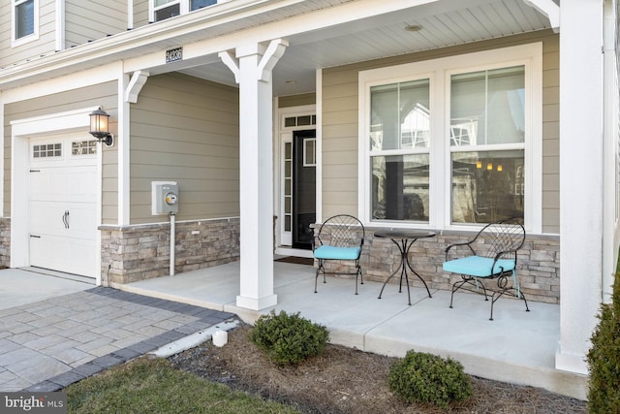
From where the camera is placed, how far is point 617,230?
15.7 feet

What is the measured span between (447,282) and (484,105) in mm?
1885

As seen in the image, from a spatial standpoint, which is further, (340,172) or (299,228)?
(299,228)

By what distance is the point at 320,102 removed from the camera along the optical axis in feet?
18.3

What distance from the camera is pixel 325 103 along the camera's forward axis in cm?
554

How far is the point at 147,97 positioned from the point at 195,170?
1.10 metres

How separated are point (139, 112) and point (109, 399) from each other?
3.64 m

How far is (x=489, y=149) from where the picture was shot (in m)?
4.57

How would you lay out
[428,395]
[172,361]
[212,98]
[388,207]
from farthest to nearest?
[212,98] → [388,207] → [172,361] → [428,395]

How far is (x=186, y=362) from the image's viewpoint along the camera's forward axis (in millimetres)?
3281

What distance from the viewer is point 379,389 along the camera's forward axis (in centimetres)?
278

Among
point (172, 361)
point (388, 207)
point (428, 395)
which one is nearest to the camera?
point (428, 395)

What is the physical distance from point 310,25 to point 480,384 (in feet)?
9.80

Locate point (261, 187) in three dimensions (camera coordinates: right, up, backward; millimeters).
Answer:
(-446, 177, -4098)

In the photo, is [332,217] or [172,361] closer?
[172,361]

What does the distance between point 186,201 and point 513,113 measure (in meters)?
4.02

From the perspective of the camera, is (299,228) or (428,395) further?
(299,228)

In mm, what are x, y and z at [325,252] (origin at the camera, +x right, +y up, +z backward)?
(167, -475, -4688)

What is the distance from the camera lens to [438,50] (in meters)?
4.79

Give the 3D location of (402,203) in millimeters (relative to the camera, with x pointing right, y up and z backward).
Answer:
(1061, 44, -5152)

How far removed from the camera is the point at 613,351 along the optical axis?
5.86ft

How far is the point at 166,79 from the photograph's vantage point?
5.63 m

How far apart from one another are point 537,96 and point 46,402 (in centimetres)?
461
